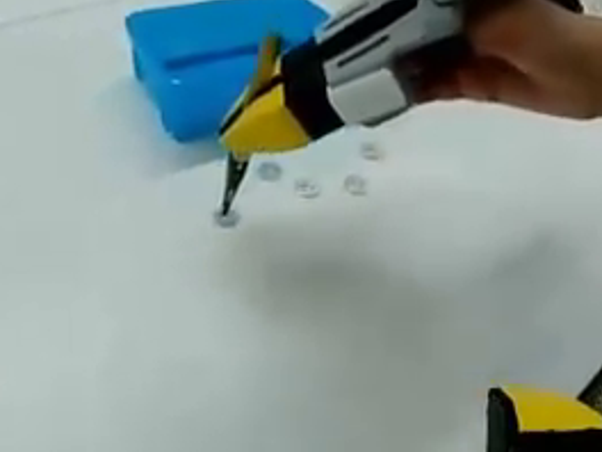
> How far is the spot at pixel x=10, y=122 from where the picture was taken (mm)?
In this image, the depth of the spot at pixel x=10, y=122 is roughly 325 millimetres.
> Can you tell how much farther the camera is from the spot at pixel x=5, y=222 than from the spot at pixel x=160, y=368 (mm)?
Seen from the camera, the spot at pixel x=5, y=222 lies further off than the spot at pixel x=160, y=368 by about 37 millimetres.
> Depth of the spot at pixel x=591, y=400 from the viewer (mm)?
In this image, the depth of the spot at pixel x=591, y=400 is roughly 243 millimetres.
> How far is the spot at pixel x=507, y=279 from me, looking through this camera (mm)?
From the look of it, the spot at pixel x=507, y=279 is 297 millimetres from the camera.
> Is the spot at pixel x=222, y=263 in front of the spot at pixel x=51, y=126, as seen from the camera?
yes
